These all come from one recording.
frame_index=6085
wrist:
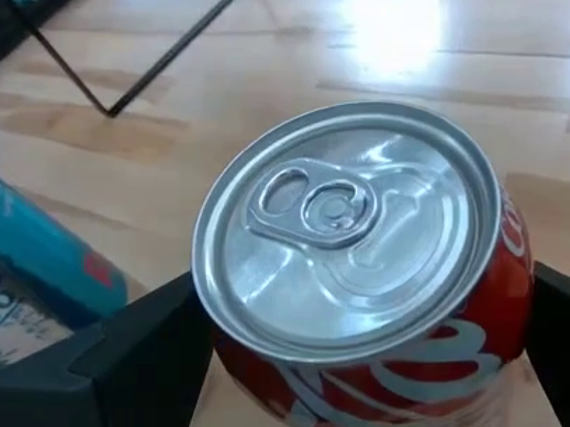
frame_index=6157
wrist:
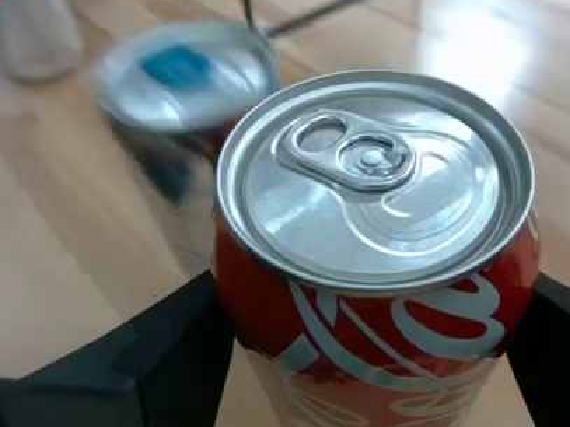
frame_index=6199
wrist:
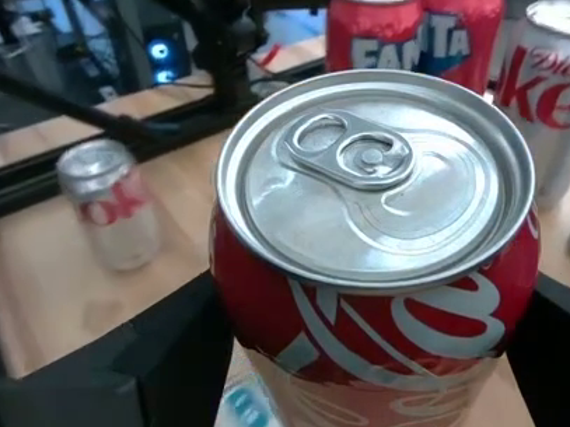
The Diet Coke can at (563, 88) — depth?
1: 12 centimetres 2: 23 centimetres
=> 2: 23 centimetres
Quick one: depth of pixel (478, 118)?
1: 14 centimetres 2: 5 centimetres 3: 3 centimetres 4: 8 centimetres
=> 4: 8 centimetres
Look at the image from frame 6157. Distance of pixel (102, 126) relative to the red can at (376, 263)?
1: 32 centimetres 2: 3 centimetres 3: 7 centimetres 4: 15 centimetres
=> 1: 32 centimetres
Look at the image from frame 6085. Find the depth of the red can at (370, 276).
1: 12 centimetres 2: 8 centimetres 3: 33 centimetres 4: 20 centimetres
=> 2: 8 centimetres
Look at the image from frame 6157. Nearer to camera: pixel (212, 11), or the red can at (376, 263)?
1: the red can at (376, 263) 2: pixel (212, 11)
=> 1: the red can at (376, 263)
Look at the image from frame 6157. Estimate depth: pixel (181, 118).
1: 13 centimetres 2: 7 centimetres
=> 1: 13 centimetres
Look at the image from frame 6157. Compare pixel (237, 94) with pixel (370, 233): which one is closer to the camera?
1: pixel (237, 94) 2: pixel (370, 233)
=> 2: pixel (370, 233)
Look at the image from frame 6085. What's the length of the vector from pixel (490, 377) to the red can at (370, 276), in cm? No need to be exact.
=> 3 centimetres
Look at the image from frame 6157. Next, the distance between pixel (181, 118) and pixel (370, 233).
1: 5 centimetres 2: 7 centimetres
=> 2: 7 centimetres
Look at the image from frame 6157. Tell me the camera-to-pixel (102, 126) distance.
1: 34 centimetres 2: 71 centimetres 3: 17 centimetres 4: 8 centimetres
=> 1: 34 centimetres
